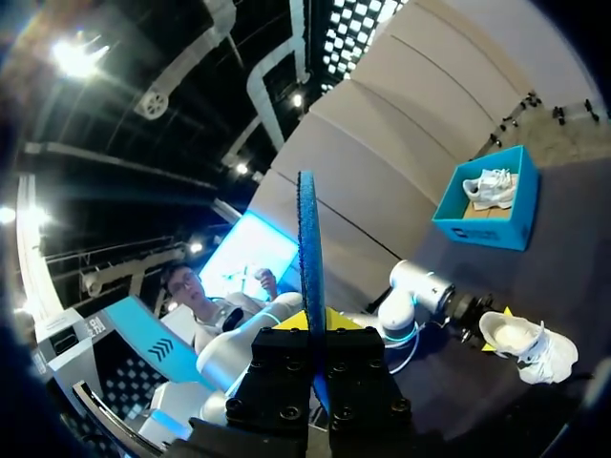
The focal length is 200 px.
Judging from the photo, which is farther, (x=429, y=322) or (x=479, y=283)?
(x=429, y=322)

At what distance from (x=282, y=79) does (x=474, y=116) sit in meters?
5.10

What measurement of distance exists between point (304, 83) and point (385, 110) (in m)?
4.53

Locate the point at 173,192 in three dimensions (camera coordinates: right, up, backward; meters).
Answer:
(-4.003, 1.163, -4.372)

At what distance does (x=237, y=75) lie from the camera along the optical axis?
3576mm

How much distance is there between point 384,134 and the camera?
1.75m

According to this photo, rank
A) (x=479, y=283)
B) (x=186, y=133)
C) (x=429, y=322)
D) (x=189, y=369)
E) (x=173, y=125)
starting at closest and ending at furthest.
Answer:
(x=479, y=283), (x=429, y=322), (x=189, y=369), (x=173, y=125), (x=186, y=133)

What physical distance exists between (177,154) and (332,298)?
16.071ft

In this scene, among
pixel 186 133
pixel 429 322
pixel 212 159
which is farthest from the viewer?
pixel 212 159

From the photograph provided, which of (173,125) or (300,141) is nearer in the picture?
(300,141)

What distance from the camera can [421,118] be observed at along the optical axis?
1790mm

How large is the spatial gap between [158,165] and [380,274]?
5199 millimetres

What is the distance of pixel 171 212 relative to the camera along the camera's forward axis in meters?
4.69

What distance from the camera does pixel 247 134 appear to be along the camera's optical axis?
203.24 inches

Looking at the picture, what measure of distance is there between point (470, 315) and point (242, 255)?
5.700 ft

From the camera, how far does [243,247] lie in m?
1.75

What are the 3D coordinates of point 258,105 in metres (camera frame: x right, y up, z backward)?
(-1.693, 3.583, -4.563)

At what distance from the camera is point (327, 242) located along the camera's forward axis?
201.5cm

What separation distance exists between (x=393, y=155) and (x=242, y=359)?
6.407ft

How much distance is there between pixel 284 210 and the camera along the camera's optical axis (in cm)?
197.5

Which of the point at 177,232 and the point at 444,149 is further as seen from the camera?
the point at 177,232

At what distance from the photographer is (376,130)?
1743 millimetres

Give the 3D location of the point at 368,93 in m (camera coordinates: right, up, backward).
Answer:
(0.539, 1.559, -1.787)
